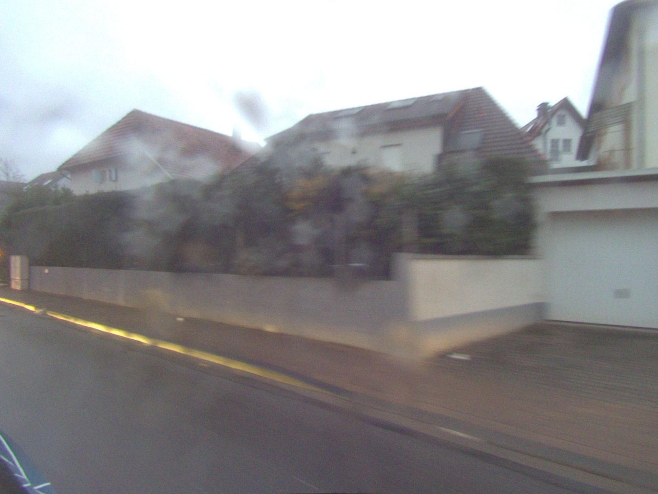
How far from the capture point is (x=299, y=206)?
273 inches

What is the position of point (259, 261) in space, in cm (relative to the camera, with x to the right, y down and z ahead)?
(-128, 26, 758)

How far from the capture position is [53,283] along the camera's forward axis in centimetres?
1521

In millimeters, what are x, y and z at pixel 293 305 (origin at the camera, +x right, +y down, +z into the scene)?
(-583, 938, 6836)

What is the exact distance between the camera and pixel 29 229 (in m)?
16.3

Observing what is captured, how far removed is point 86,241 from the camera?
499 inches

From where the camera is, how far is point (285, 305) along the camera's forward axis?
22.9 feet

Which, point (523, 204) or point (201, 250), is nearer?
point (523, 204)

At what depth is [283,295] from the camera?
705 cm

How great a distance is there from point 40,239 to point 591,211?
17788 millimetres

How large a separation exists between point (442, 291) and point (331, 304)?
66.7 inches

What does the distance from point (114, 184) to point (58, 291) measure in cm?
1205

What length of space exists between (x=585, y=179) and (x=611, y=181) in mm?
396

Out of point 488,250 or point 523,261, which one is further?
point 523,261

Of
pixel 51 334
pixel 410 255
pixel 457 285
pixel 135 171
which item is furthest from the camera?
pixel 135 171

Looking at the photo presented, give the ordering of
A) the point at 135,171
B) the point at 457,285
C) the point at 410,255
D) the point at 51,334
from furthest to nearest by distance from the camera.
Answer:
the point at 135,171, the point at 51,334, the point at 457,285, the point at 410,255

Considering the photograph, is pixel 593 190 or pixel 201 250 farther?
pixel 201 250

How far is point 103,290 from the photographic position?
12071 millimetres

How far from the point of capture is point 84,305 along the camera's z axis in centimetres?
1201

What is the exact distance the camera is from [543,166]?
755 cm

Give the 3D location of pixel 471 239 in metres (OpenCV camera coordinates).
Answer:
(2.15, -0.11, 6.13)

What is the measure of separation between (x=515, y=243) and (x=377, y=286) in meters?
2.73

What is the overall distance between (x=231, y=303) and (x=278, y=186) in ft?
9.13
